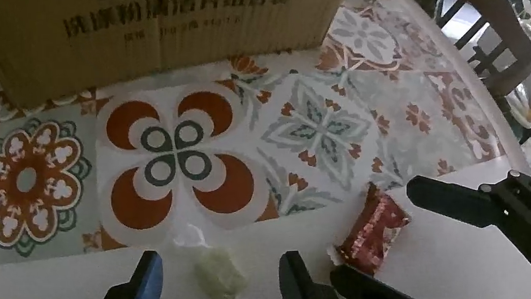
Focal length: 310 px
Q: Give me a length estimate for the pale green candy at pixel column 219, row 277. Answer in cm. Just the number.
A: 2.8
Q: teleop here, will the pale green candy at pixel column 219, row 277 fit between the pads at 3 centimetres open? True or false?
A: True
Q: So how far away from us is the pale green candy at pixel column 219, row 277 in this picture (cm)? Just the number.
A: 14.1
